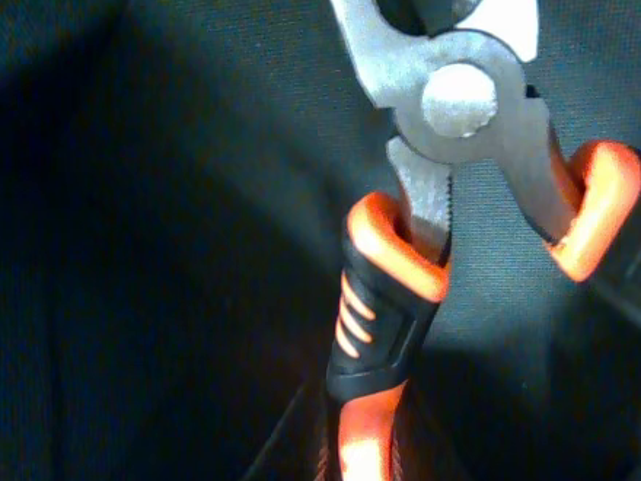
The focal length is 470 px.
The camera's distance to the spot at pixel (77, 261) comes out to 5.2in.
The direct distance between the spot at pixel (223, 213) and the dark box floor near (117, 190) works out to 1.3in.
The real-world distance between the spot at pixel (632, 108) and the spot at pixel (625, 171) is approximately 2.2in.
